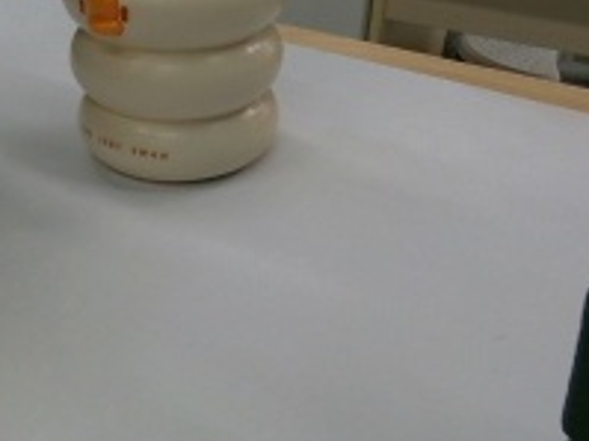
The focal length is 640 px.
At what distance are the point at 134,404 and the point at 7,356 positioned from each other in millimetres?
52

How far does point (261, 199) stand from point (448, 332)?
11.1cm

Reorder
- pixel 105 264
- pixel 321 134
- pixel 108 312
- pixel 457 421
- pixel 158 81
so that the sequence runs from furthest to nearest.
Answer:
pixel 321 134, pixel 158 81, pixel 105 264, pixel 108 312, pixel 457 421

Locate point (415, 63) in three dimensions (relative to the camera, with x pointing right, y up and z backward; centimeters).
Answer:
(8.8, 11.5, -50.4)

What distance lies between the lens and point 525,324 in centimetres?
25.0

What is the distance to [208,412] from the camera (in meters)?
0.20

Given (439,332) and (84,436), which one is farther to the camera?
(439,332)

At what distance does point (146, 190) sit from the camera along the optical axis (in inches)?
12.16

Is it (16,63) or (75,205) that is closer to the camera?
(75,205)

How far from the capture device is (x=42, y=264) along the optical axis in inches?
10.09

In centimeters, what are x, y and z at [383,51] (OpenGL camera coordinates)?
(6.6, 13.0, -52.4)

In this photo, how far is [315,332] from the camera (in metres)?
0.24

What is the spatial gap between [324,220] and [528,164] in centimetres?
12.6

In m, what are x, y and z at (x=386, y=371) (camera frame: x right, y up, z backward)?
(0.031, -0.052, -0.223)

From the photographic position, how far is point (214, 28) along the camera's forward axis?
0.902 feet

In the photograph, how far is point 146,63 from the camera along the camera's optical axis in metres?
0.28

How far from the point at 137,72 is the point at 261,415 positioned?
0.16 meters

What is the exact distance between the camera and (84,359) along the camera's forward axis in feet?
0.70

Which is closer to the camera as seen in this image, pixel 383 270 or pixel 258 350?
pixel 258 350

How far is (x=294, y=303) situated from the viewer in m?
0.25

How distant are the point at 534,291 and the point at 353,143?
0.14 m

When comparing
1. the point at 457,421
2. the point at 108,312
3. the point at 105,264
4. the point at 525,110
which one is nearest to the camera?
the point at 457,421

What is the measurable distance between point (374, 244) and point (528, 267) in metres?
0.06
